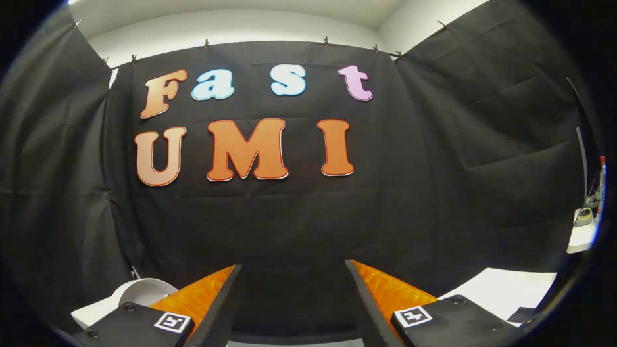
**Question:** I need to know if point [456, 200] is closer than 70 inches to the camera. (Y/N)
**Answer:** Y

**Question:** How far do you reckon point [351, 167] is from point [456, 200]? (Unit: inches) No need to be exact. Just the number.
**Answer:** 26

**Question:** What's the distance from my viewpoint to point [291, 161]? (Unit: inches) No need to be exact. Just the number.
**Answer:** 40

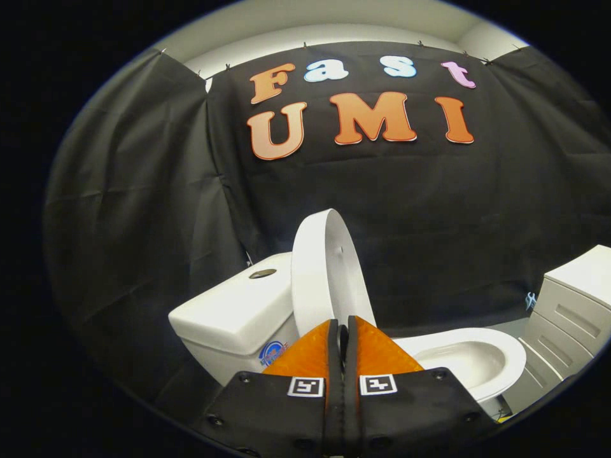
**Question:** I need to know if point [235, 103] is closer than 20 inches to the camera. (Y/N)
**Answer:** N

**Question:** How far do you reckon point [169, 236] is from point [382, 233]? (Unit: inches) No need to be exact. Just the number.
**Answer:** 39

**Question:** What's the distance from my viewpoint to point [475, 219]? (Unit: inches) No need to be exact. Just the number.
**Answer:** 30

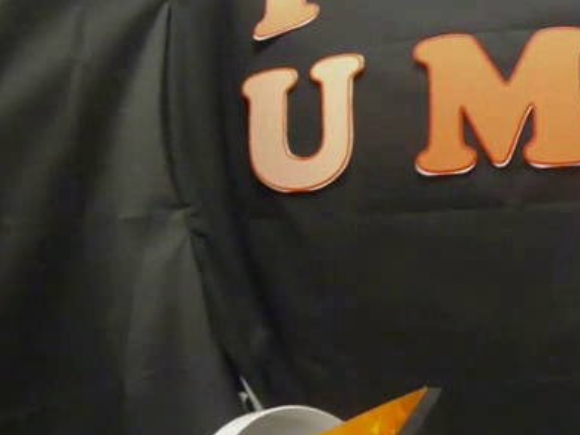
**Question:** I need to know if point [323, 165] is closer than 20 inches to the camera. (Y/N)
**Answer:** N

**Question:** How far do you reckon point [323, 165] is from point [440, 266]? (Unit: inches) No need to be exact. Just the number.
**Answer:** 14

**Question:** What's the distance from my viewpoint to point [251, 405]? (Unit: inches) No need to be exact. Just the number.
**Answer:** 50

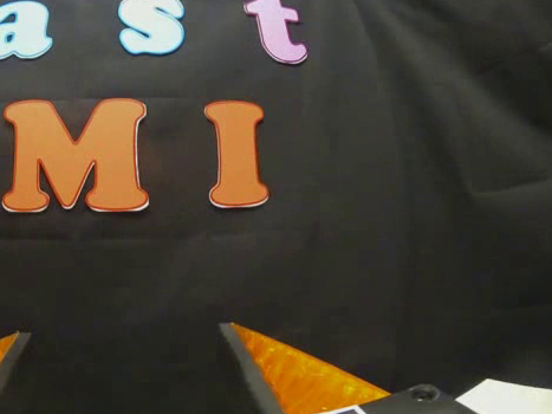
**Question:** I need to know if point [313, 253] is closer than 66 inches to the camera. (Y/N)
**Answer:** Y

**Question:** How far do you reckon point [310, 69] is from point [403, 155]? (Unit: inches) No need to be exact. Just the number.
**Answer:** 18

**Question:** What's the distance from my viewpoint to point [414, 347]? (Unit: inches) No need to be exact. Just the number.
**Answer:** 46

